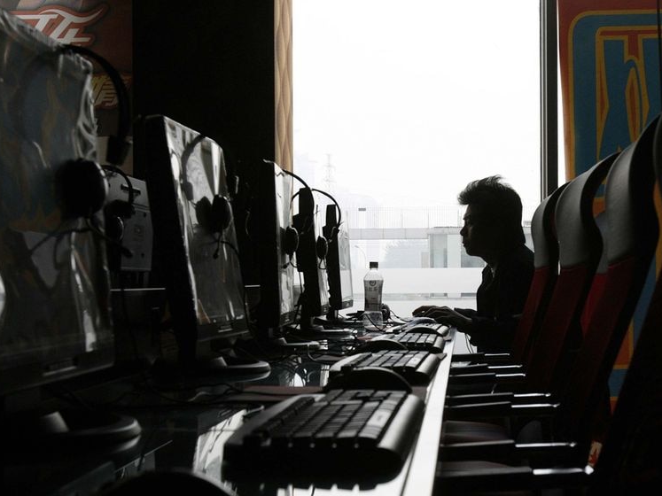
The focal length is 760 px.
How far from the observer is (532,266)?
3244 mm

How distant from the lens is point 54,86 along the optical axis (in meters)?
0.97

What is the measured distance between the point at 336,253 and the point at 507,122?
173cm

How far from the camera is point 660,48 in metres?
3.97

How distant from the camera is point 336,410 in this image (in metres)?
0.91

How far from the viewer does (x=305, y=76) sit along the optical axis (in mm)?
4498

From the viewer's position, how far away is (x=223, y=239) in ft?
5.26

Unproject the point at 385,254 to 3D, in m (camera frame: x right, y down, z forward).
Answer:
(0.33, 0.04, 4.59)

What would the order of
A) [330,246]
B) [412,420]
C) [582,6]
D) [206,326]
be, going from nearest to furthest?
[412,420], [206,326], [330,246], [582,6]

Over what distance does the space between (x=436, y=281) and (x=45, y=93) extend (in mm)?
3758

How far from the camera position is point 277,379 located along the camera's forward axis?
5.08ft

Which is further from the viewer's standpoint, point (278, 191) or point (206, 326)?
point (278, 191)

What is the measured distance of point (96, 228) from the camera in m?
1.00

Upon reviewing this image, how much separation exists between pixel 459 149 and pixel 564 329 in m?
2.82

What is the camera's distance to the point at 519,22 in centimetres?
442

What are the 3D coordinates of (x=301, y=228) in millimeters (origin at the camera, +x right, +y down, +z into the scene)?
(-101, -69, 2620)

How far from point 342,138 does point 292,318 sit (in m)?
2.55

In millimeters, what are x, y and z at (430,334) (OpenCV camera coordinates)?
(311, 270, 2372)

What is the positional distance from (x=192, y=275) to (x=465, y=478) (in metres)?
0.60

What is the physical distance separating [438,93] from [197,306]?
11.3 ft

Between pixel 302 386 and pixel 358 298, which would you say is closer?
pixel 302 386

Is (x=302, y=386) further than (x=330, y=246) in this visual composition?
No

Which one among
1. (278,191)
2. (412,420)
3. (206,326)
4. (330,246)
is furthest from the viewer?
(330,246)
